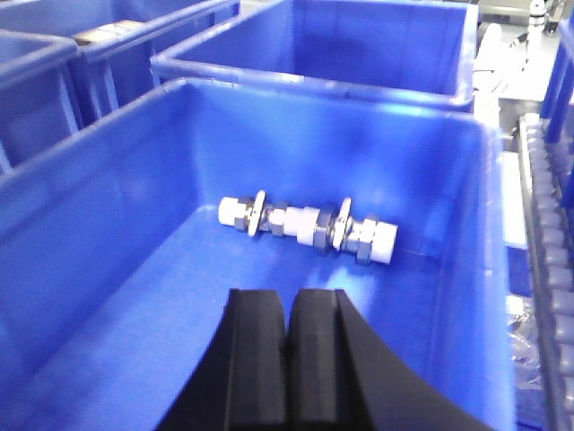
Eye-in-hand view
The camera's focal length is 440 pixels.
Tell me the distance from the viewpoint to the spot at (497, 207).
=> around 29.9 cm
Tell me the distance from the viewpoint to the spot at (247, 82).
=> around 47.9 cm
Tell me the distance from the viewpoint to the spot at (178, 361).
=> around 36.1 cm
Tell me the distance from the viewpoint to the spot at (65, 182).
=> around 35.4 cm
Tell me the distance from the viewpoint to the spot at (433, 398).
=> around 7.3 cm
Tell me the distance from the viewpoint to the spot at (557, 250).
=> around 49.8 cm
